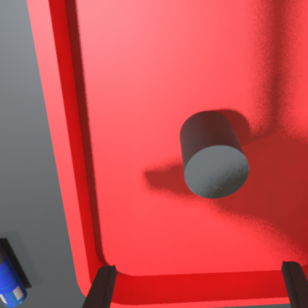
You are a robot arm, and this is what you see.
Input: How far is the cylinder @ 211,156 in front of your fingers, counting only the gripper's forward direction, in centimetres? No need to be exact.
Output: 3cm
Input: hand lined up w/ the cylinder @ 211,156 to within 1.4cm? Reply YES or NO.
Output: NO
